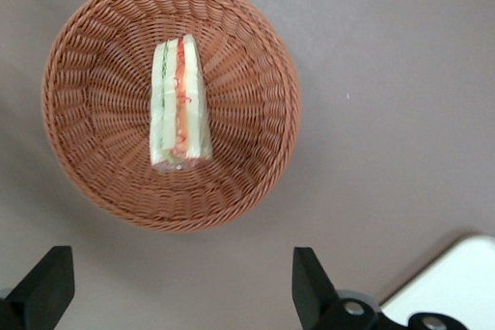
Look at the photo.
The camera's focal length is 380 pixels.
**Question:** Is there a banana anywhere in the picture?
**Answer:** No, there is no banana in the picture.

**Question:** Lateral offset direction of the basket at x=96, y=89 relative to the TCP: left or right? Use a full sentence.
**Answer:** Measured against the claw, the basket at x=96, y=89 lies left.

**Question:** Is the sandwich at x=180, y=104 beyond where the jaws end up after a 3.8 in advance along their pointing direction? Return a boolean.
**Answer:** true

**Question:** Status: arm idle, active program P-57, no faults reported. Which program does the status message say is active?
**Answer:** The active program is P-57.

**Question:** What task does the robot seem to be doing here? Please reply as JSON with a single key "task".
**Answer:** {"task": "picking up a sandwich from a wicker basket or having just placed it there"}

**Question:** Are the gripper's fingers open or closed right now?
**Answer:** Open, fingers spread apart

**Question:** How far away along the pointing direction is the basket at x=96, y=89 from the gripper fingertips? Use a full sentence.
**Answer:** The forward offset of the basket at x=96, y=89 from the gripper's fingertips along the tool axis is 12.3 in.

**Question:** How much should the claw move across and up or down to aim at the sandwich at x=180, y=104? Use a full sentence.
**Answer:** The lateral and vertical move bringing the gripper in line with the sandwich at x=180, y=104 is 0.8 in left and 1.8 in up.

